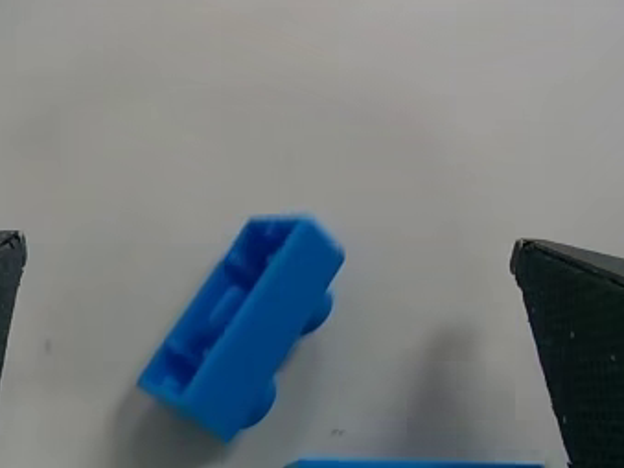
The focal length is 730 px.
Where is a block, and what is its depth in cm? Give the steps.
Position in the image: (264, 297)
Edges: (188, 417), (317, 224)
Span in pixels = √((317 − 188)² + (417 − 224)²) = 232 px
True span ≈ 3.3 cm
Depth = focal length × true span / span in pixels = 730 × 3.3 / 232 = 10.4 cm
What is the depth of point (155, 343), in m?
0.115
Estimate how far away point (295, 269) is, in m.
0.106
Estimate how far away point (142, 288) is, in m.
0.117
